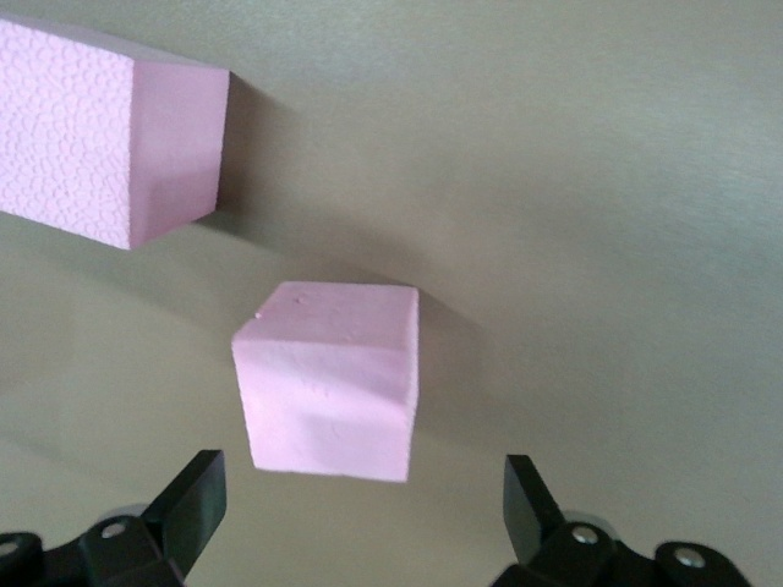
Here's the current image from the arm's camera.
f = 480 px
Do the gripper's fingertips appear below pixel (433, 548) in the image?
No
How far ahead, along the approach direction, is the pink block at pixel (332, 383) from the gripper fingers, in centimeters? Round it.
~1 centimeter
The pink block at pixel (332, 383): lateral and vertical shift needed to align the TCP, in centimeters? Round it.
Left 1 centimeter, then up 3 centimeters
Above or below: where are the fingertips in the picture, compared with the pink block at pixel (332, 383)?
Below
